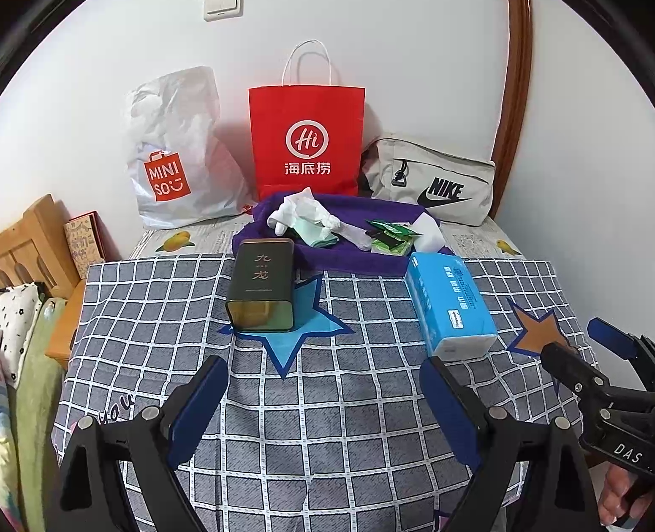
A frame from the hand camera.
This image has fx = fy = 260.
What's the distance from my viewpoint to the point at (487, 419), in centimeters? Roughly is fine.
6 cm.
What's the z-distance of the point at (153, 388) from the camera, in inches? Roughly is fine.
9 in.
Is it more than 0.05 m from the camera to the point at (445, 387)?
Yep.
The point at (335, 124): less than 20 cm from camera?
Nope.
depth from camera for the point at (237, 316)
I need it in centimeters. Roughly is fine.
30 cm.
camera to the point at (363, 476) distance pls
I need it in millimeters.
188 mm.
